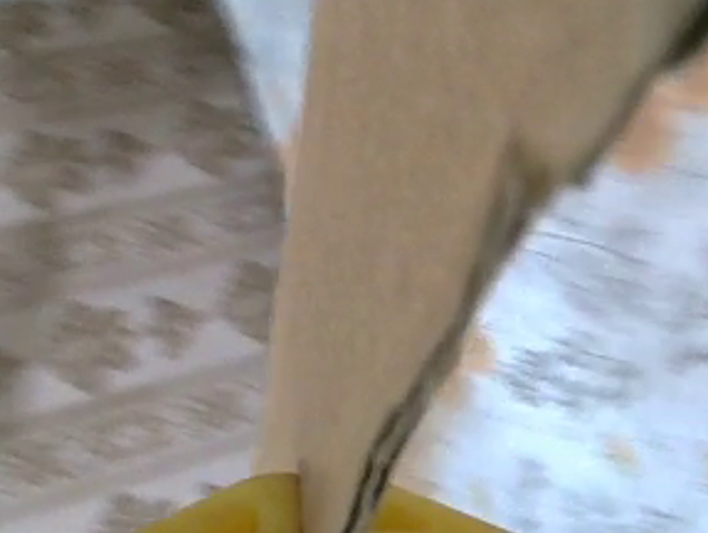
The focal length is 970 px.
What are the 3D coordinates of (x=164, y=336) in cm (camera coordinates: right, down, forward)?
(-14.2, 5.1, 72.1)

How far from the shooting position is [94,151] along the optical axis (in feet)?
2.445

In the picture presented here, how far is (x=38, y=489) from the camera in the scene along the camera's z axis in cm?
66.3

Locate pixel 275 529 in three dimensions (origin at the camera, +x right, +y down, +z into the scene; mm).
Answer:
(-7, 22, 82)

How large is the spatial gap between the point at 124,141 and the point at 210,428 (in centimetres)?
23.3

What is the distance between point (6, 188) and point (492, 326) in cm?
41.4

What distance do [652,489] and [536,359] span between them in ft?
0.258

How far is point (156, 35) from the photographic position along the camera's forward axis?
791 mm

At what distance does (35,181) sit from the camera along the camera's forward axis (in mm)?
724

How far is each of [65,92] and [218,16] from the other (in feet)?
0.500

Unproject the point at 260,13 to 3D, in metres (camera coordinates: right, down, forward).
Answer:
(-0.067, -0.179, 0.666)

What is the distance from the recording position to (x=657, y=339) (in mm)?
373

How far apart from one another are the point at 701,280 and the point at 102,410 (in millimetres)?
469

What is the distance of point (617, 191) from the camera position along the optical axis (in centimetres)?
37.1

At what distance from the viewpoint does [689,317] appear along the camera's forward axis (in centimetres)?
35.5

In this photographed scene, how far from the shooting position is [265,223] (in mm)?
772

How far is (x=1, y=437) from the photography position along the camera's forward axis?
0.665 meters
